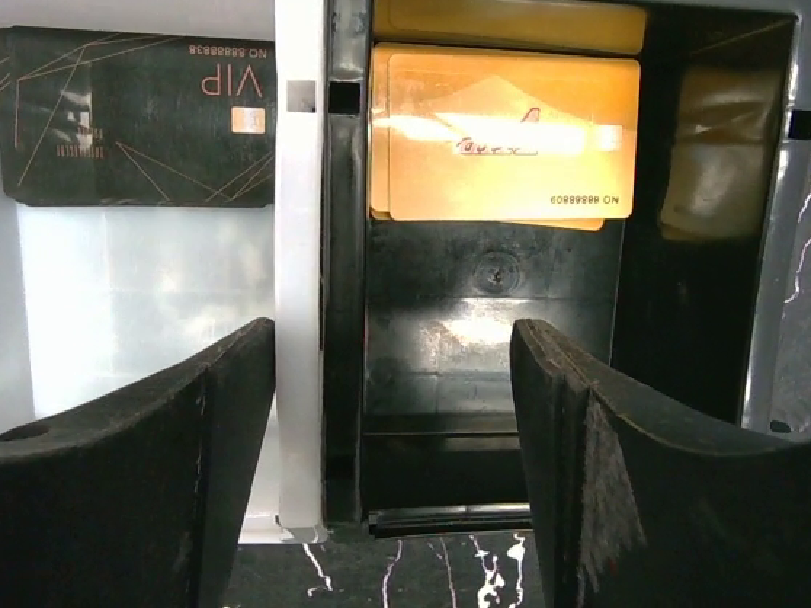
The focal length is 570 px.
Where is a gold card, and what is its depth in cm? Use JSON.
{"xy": [500, 134], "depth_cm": 19.1}
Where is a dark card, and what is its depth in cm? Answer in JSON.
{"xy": [115, 120], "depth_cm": 18.7}
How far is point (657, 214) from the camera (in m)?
0.20
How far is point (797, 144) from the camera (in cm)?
14.7
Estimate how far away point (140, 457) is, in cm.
7.4
